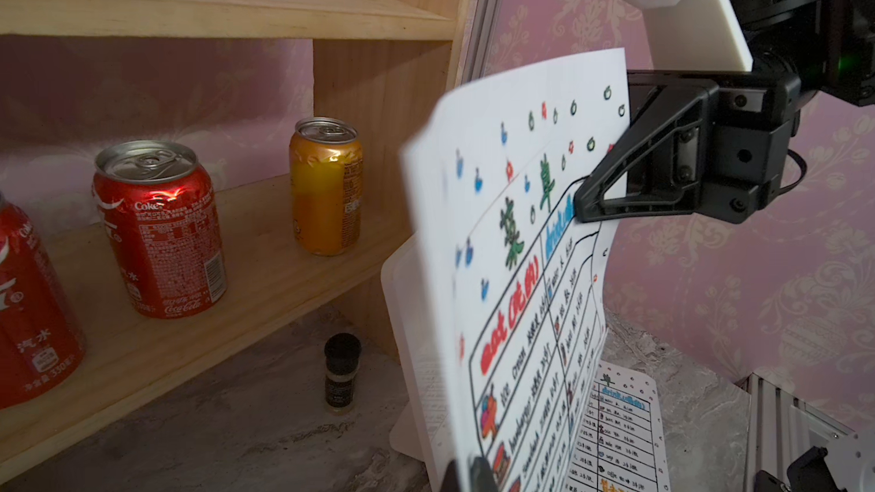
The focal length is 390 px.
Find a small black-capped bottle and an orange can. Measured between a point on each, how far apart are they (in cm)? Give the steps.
Small black-capped bottle: pixel (344, 346), depth ≈ 45.5 cm
Orange can: pixel (325, 149), depth ≈ 33.3 cm
Offset in the image plane ≈ 18.6 cm
Depth offset = 45.5 − 33.3 = 12.2 cm
Distance = √(offset in the image plane² + depth offset²) = √(18.6² + 12.2²) = 22.2 cm
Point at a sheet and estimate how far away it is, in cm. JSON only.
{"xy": [517, 134], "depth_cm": 12.7}
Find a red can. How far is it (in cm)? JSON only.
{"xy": [151, 182], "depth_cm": 24.2}
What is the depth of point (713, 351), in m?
0.77
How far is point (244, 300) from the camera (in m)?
0.33
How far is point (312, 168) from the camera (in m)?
0.34
